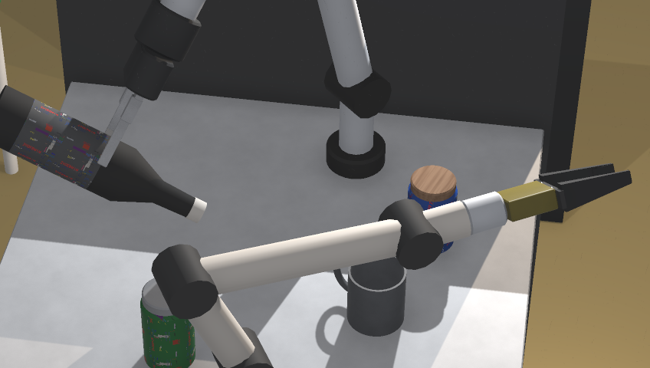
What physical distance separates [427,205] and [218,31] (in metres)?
0.458

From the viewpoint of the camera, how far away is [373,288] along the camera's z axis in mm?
2570

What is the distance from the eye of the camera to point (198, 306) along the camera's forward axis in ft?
7.067

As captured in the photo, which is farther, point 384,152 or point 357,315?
point 384,152

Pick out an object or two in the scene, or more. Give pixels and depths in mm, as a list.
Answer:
- bottle (81, 155): 2414 mm

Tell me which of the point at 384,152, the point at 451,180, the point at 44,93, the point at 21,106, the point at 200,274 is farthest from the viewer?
the point at 44,93

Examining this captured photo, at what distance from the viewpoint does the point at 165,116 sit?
9.391 feet

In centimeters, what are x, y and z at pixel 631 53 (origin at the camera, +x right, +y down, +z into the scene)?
(70.5, -30.1, 436.4)

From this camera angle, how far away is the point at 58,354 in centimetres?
249.5

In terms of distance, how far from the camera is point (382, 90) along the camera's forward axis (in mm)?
2676

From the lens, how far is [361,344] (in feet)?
8.249

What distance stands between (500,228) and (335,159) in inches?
10.26

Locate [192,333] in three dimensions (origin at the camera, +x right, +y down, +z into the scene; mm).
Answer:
(-171, 192, 2447)

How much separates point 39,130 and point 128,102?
0.119m

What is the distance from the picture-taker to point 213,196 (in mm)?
2729

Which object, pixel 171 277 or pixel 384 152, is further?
pixel 384 152

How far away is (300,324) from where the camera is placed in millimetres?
2540

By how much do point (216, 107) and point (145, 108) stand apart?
0.108m
